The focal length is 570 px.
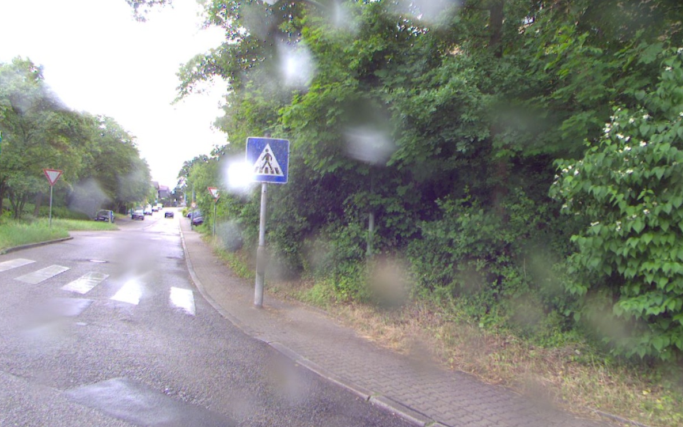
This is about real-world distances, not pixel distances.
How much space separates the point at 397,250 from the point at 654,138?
5560mm

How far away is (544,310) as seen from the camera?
8176 millimetres

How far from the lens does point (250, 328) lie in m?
8.98

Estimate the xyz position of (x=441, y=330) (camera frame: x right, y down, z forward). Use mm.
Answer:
(1517, 1710, 8582)

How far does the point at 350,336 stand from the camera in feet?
28.9

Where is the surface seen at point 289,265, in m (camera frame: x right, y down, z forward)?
(-1.22, 1.19, 13.29)

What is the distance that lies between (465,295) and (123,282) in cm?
785

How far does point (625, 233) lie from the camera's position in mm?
6242

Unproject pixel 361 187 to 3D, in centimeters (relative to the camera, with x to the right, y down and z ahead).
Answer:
(43, -53, 1239)

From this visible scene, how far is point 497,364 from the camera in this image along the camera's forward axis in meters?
7.14

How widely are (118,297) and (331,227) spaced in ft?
14.7

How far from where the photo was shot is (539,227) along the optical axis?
839cm

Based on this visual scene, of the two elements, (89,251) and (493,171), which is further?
(89,251)

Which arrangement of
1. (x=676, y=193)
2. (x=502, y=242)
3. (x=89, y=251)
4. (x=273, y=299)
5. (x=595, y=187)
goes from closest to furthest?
(x=676, y=193) < (x=595, y=187) < (x=502, y=242) < (x=273, y=299) < (x=89, y=251)

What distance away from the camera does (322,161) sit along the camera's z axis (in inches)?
396

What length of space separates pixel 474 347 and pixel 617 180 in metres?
2.92

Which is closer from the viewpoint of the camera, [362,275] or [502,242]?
[502,242]

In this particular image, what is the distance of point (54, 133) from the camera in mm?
21709

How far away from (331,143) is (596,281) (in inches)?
206

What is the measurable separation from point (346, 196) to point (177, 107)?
21263mm

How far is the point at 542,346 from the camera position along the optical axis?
7587 mm

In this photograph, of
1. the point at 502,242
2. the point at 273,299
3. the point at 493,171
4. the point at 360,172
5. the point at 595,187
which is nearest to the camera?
the point at 595,187

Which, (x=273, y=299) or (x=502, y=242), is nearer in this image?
(x=502, y=242)
